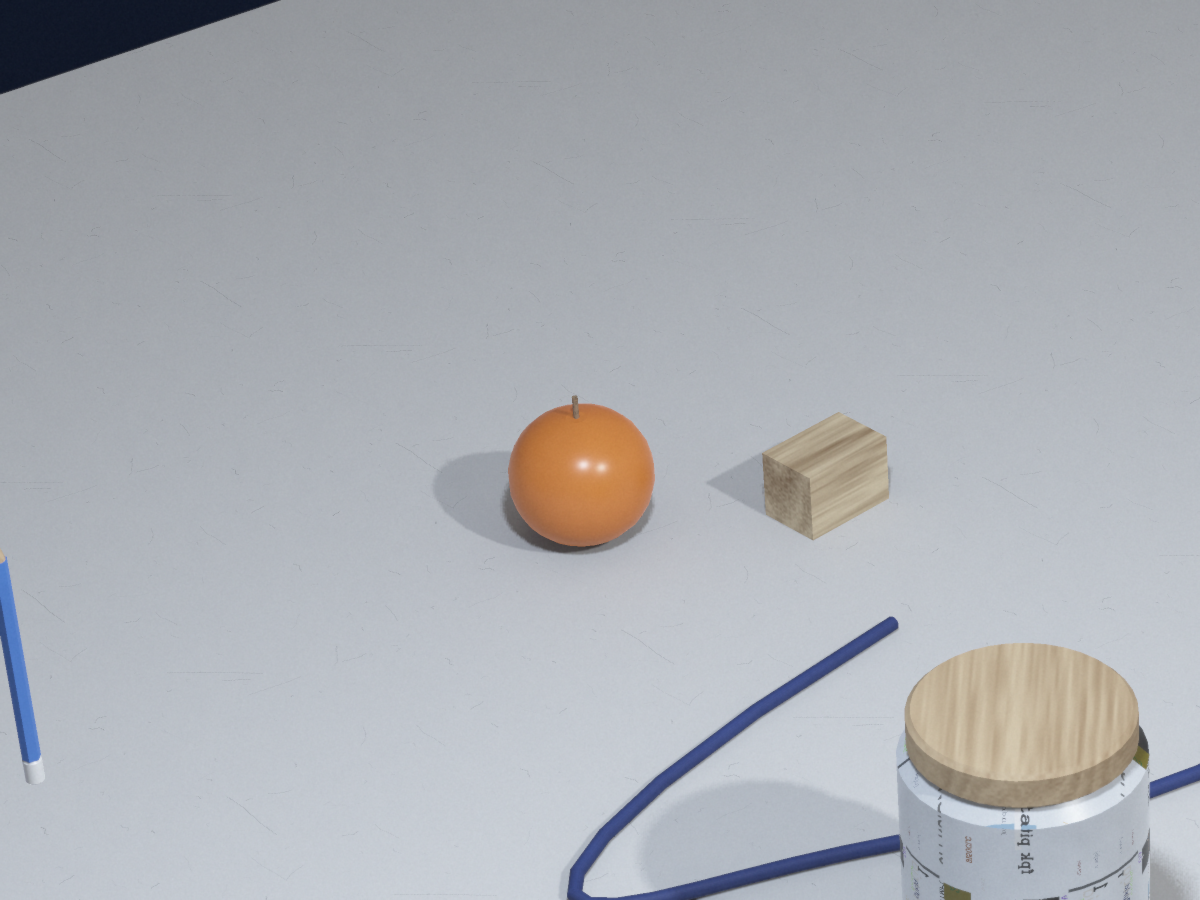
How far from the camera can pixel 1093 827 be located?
1487 millimetres

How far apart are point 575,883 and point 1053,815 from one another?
0.224 meters

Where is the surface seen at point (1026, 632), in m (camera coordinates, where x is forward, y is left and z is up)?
(1.757, -0.174, -0.074)

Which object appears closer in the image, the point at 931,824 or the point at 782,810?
the point at 931,824

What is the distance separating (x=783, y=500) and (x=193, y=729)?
0.273 metres

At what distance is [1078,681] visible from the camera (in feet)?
4.979

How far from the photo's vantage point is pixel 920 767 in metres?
1.499

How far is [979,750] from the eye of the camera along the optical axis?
148.7cm

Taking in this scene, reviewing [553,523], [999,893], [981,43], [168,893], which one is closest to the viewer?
[999,893]

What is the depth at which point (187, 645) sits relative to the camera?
179.3cm

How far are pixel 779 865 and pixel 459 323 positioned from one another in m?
0.449

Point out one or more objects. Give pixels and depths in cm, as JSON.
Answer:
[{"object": "block", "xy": [825, 475], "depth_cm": 181.5}]

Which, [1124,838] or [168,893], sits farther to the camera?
[168,893]

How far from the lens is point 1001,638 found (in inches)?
69.10

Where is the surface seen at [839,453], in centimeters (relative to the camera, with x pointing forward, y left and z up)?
(182.4, -10.1, -0.1)

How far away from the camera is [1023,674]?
152.3 cm

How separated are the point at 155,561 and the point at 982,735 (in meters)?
0.482

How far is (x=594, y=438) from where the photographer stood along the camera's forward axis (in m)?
1.804
